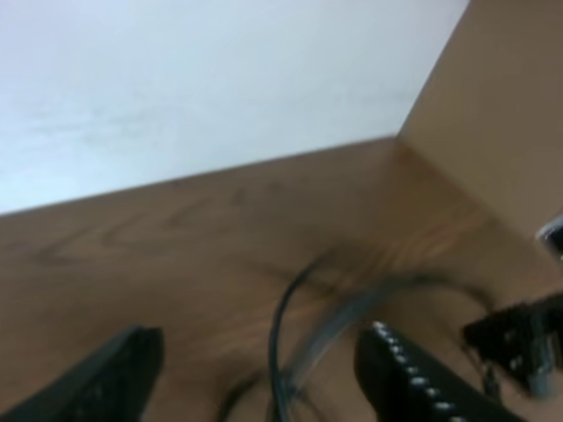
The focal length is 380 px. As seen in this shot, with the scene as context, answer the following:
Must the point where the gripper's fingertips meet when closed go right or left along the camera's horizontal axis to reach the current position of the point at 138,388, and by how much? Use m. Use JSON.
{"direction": "left", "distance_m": 0.029}

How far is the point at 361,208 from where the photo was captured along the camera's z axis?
812 millimetres

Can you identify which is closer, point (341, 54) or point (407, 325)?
point (407, 325)

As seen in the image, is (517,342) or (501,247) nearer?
(517,342)

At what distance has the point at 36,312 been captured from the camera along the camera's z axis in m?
0.48

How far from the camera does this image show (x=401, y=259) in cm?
72.7

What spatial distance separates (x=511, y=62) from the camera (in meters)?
0.83

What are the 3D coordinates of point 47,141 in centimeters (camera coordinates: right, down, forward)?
(-34.4, -10.3, 53.8)

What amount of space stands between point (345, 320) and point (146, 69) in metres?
0.49

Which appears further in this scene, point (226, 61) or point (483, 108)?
point (483, 108)

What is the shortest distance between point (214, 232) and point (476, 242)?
0.56 metres

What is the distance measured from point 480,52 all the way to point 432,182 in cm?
30.7

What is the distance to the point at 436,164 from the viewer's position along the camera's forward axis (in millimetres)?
1019

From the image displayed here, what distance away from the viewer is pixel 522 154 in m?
0.85

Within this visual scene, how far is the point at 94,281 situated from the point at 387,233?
21.24 inches

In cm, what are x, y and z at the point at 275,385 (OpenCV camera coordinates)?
(-0.9, 22.5, 49.0)

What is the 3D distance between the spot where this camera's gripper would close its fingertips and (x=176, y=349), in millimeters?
445

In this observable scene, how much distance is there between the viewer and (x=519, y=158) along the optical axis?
0.86 m

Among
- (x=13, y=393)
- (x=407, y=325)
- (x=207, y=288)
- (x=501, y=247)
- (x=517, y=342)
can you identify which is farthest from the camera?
(x=501, y=247)

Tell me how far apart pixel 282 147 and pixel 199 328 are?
46.6 centimetres

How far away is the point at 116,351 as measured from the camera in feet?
0.26

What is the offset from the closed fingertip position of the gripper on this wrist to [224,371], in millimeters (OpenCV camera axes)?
(-68, 174, 396)

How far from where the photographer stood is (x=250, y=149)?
80.3 centimetres

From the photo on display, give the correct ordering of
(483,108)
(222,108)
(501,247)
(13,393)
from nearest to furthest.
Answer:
(13,393)
(222,108)
(501,247)
(483,108)

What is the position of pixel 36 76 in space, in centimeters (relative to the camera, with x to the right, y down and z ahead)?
(-31.8, -17.5, 47.4)

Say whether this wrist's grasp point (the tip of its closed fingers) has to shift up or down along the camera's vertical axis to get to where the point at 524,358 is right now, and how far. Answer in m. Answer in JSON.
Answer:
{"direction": "down", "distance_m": 0.077}

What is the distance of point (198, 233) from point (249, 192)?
15.4 centimetres
